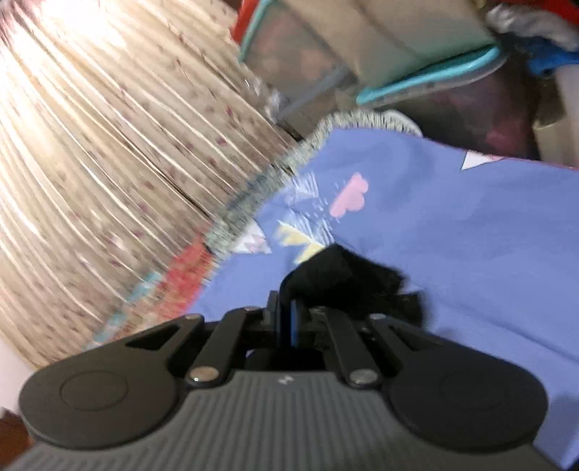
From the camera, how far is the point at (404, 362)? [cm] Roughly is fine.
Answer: 6 cm.
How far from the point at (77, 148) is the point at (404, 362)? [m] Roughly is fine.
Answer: Roughly 1.06 m in a straight line.
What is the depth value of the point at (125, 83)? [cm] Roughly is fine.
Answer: That's 75 cm.
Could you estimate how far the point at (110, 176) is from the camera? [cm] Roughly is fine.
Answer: Close to 78 cm.
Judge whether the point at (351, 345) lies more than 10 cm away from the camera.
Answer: No
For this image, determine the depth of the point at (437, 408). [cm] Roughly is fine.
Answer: Around 4 cm.
